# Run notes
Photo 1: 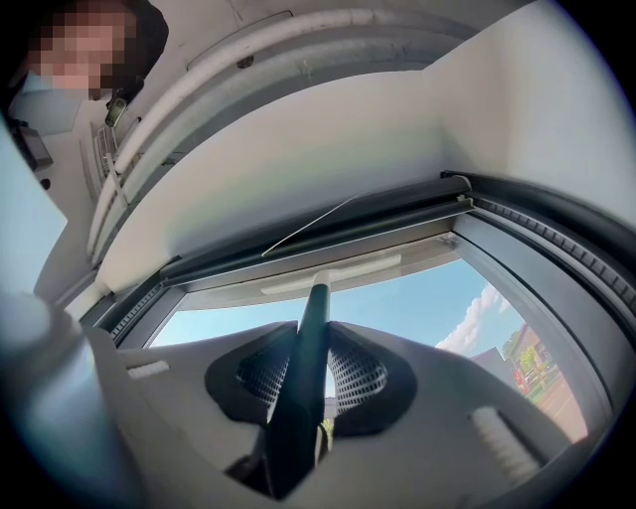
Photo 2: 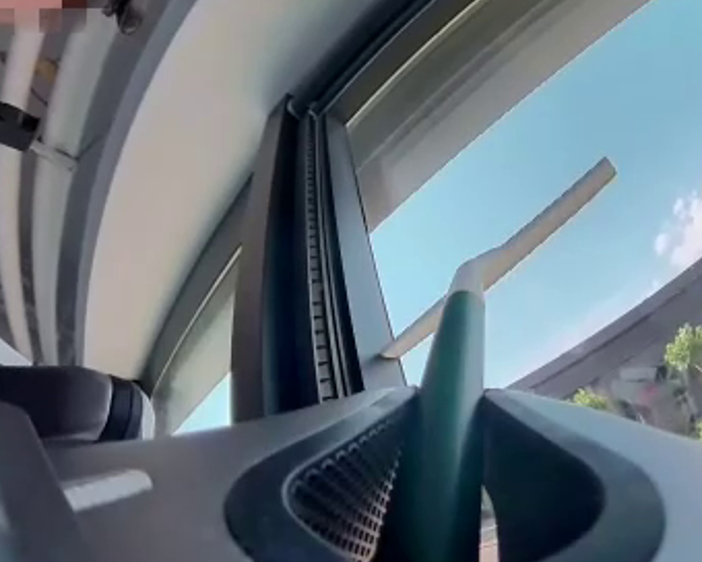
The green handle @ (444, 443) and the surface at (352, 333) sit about 19 cm from each other.
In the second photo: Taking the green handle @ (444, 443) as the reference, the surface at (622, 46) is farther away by 21 cm.
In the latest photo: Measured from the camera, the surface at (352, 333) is 27 cm away.
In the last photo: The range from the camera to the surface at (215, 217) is 84 cm.
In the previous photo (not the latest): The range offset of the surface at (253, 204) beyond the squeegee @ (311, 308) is 21 cm.
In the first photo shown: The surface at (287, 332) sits 9 cm from the camera.
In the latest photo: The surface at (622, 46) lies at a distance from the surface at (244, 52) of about 69 cm.
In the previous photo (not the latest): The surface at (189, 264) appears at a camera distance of 31 cm.
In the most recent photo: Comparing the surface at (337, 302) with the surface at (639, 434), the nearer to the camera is the surface at (639, 434).
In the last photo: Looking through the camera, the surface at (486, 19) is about 41 cm away.
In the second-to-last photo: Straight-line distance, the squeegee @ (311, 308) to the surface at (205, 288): 39 cm.
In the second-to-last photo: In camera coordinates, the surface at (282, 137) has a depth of 26 cm.
